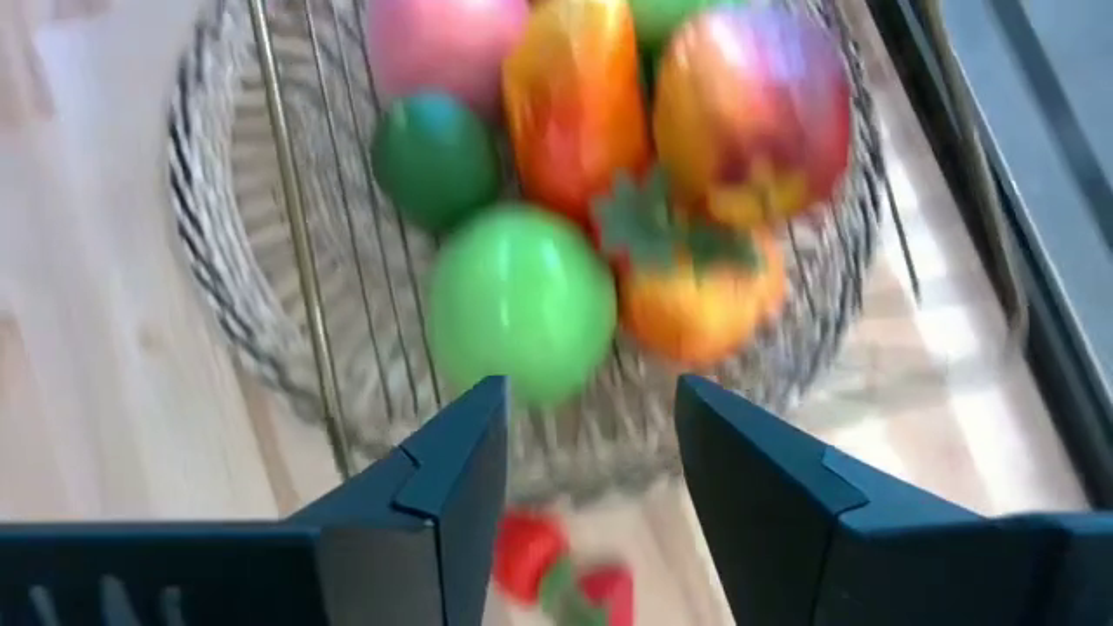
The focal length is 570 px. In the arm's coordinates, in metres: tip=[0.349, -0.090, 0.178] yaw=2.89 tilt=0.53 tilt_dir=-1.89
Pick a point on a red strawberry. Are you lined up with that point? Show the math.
Red strawberry: pixel (609, 579)
Where the gripper would land: (563, 410)
Error right in the image ≈ 0.022 m
Error up in the image ≈ -0.082 m
Image right, in the arm's axes = (cos(yaw), sin(yaw)) = (cos(2.89), sin(2.89)) = (-0.969, 0.249)
Image up, in the arm's axes = (-sin(yaw), cos(yaw)) = (-0.249, -0.969)
Move = error right × image right + error up × image up = 0.022 × (-0.969, 0.249) + (-0.082) × (-0.249, -0.969) = (-0.001, 0.085) m
Goal = tip + move = (0.349, -0.090) + (-0.001, 0.085) = (0.348, -0.005) m
Length of the move = √((-0.001)² + 0.085²) = 0.085 m
Lined up (within 0.02 m)? 0.085 ≥ 0.02, so no
